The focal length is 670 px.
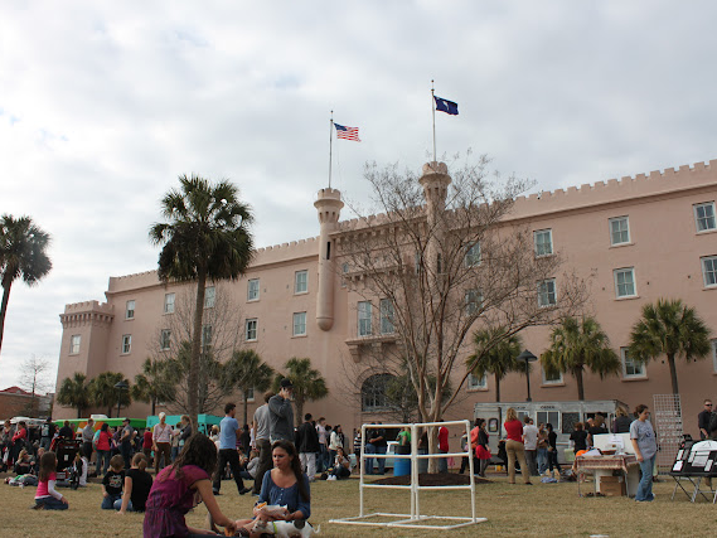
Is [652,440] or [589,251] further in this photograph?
[589,251]

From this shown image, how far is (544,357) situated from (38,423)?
23.4 m

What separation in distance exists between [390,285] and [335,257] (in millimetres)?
19453

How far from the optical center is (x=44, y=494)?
10710 millimetres

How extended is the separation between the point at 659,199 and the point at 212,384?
2511 cm

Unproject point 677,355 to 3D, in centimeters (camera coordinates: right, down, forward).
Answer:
(1305, 356, 2730)

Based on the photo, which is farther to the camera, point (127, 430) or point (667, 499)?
point (127, 430)

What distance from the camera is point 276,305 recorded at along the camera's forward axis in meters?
40.4

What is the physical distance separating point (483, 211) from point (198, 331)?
1139cm

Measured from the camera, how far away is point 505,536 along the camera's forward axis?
7141 millimetres

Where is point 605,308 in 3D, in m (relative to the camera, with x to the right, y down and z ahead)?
(11.07, 1.75, 29.91)

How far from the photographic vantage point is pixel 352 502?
1208 centimetres

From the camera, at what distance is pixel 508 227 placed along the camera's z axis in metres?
32.8

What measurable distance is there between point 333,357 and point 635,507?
2717 centimetres

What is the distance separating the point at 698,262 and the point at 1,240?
31.6m

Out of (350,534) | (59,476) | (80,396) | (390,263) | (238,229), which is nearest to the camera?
(350,534)

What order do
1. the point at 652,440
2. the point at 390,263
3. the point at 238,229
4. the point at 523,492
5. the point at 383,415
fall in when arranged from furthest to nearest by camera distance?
1. the point at 383,415
2. the point at 238,229
3. the point at 390,263
4. the point at 523,492
5. the point at 652,440

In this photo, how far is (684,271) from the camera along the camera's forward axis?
1122 inches

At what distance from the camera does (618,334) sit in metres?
29.3

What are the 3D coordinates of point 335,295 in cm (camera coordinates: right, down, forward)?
(-126, 148, 3746)

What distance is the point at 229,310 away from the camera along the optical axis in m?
40.7

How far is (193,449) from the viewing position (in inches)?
202

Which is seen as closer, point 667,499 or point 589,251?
point 667,499
